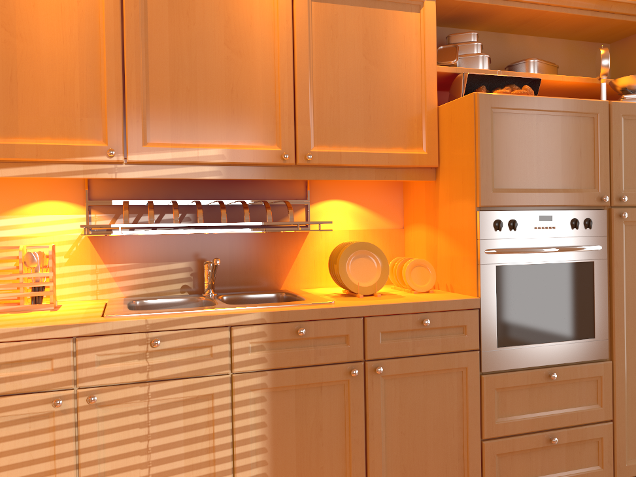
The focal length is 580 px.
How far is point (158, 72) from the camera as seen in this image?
200 cm

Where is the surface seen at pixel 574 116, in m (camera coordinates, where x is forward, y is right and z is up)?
(2.22, 0.98, 0.47)

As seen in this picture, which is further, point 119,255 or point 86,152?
point 119,255

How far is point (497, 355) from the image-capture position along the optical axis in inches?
83.2

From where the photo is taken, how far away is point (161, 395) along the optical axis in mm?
1743

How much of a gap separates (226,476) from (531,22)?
7.59 feet

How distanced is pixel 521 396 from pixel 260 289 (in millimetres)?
1105

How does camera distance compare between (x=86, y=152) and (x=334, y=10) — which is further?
(x=334, y=10)

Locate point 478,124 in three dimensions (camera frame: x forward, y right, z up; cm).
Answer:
(208, 57, 41)

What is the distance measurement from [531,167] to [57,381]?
1749mm

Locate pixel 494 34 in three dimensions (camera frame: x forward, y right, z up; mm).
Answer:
(2787, 850, 984)

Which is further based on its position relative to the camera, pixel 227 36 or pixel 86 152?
pixel 227 36

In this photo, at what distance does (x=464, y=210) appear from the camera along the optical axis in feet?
7.11

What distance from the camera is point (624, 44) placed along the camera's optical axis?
9.56ft

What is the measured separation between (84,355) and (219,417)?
45 centimetres

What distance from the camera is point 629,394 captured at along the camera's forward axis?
2.31 m

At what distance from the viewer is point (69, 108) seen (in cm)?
191

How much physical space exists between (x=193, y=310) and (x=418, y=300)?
769 millimetres

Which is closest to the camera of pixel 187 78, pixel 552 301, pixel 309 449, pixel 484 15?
pixel 309 449

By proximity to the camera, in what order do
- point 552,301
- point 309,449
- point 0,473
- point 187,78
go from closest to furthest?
point 0,473 < point 309,449 < point 187,78 < point 552,301

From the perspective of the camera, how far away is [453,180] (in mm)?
2236

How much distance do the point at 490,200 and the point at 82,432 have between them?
154 cm

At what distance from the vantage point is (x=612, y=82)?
8.13ft
